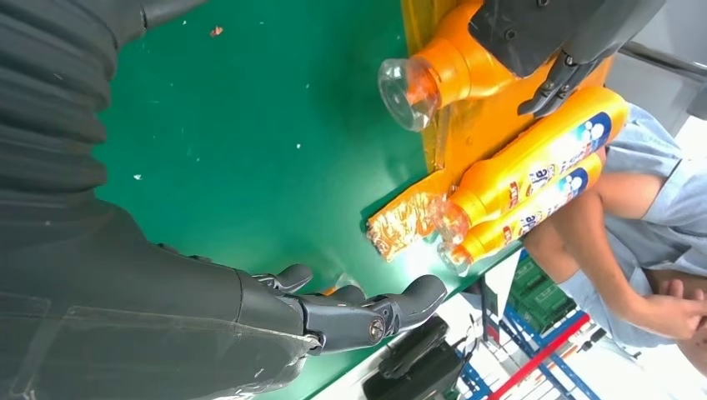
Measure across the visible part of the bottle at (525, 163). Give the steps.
True size ≈ 29.5 cm
Endpoints: (435, 227), (621, 97)
Apparent size = √((621 − 435)² + (227 − 97)²) = 227 px
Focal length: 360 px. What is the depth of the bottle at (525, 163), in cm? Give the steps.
Distance = focal length × true size ÷ apparent size = 360 × 29.5 ÷ 227 = 46.8 cm
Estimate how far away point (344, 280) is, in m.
0.52
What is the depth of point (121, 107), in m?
0.24
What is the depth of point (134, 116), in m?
0.25
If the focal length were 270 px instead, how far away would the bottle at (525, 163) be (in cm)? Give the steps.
Distance = focal length × true size ÷ apparent size = 270 × 29.5 ÷ 227 = 35.1 cm
